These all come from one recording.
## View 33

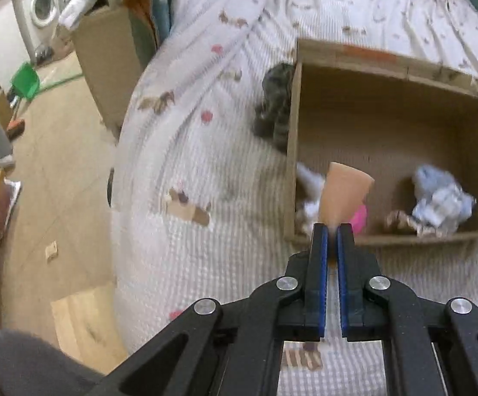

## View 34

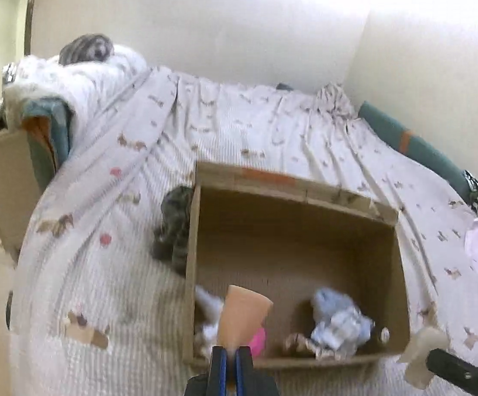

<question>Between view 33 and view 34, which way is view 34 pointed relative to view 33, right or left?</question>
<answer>Right</answer>
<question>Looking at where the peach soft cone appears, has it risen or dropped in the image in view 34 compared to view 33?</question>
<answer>Dropped</answer>
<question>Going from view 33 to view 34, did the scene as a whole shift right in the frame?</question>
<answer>No</answer>
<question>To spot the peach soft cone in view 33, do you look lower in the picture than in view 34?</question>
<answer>No</answer>
